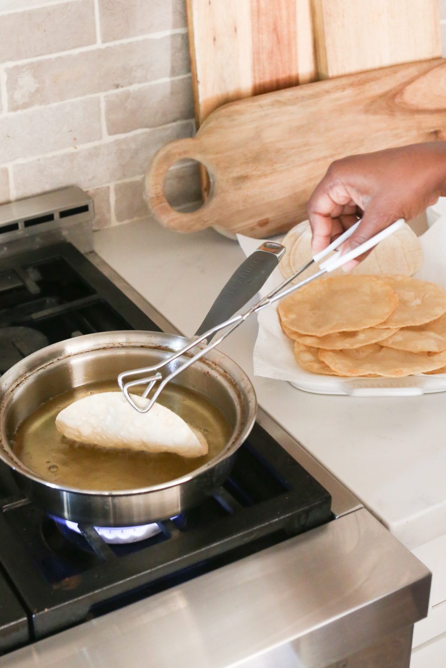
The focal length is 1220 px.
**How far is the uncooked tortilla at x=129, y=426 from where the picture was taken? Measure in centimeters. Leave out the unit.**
99.9

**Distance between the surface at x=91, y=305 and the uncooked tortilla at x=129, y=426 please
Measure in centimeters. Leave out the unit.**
29.5

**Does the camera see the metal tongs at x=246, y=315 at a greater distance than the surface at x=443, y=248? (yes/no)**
No.

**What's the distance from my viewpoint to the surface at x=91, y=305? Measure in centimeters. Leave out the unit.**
126.8

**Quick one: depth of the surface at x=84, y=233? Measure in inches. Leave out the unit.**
55.7

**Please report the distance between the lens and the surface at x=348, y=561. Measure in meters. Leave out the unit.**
0.959

